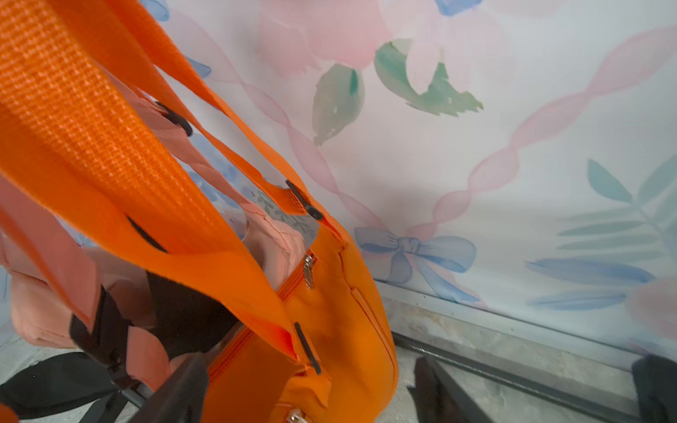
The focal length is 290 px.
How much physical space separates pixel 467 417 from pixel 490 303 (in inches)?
14.38

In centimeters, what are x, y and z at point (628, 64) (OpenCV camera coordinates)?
(16.8, -8.0, 18.4)

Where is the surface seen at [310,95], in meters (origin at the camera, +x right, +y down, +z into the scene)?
(-0.028, -0.103, 0.276)

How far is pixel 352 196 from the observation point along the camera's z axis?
351 mm

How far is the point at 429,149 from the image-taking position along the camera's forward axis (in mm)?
270

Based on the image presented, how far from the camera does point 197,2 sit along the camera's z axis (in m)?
0.250

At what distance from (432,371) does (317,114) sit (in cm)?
24.8

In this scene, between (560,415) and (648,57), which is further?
(560,415)

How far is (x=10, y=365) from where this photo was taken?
44.0 centimetres

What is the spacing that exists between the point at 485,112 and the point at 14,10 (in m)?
0.254

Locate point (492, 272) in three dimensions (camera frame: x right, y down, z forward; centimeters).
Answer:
(17.2, 6.5, 35.0)

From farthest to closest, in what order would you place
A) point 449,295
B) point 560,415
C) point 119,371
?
1. point 449,295
2. point 560,415
3. point 119,371

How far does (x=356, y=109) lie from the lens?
10.57 inches

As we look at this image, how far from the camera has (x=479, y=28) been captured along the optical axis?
0.196 metres

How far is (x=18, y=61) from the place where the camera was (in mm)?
66

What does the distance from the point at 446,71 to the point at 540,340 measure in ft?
1.026

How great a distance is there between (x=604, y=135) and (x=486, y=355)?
24.9cm

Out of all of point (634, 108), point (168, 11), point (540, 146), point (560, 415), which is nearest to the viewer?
point (634, 108)

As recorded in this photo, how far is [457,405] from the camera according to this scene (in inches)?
2.83

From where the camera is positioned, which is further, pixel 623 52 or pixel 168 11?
pixel 168 11

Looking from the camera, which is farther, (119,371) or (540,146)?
(540,146)

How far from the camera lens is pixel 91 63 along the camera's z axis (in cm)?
7.2

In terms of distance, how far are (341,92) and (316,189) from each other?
0.431ft
